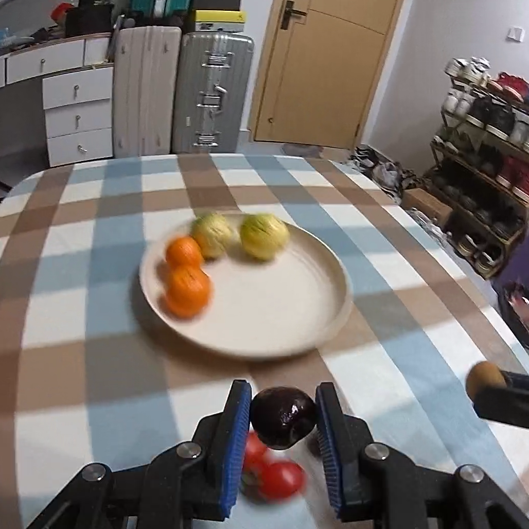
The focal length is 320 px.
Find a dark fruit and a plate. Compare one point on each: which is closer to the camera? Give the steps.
Dark fruit: pixel (283, 413), depth ~ 11.2 cm
Plate: pixel (280, 307), depth ~ 33.1 cm
Comparison: 11.2 < 33.1
Answer: dark fruit
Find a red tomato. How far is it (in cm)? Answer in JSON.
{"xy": [280, 479], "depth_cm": 18.7}
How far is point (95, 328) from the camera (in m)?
0.266
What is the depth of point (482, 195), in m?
1.508
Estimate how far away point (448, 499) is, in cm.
6.0
